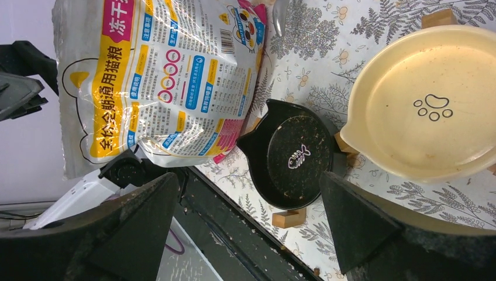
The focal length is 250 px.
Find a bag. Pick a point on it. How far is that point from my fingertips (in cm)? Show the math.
Where the fingertips would meet: at (249, 174), depth ≈ 14.9 cm
Bag: at (159, 58), depth ≈ 30.5 cm
Ahead = object depth - fingertip depth = 30.5 - 14.9 = 15.6 cm
Right of the fingertips ≈ -11.0 cm
Down from the fingertips ≈ -12.1 cm
Distance = sqrt(ahead^2 + right^2 + down^2) = sqrt(15.6^2 + (-11.0)^2 + (-12.1)^2) = 22.6 cm
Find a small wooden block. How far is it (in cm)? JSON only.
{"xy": [288, 219], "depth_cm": 31.4}
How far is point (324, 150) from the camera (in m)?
0.299
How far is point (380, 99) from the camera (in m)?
0.253
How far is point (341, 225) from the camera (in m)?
0.114
